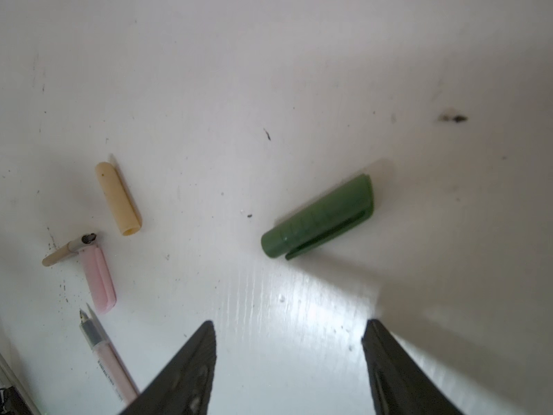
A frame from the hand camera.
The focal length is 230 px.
Suppose the picture is mirrored left-to-right. Is the tan cap at x=118, y=198 then to the right or left of the matching green cap at x=317, y=217? Format: JSON -> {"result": "right"}
Suppose a person claims the matching green cap at x=317, y=217 is farther from the lens than the tan cap at x=118, y=198. Is that person right or wrong? Format: JSON -> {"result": "wrong"}
If this photo were rotated 180 degrees, which side would the tan cap at x=118, y=198 be on, left or right? Format: JSON -> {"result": "right"}
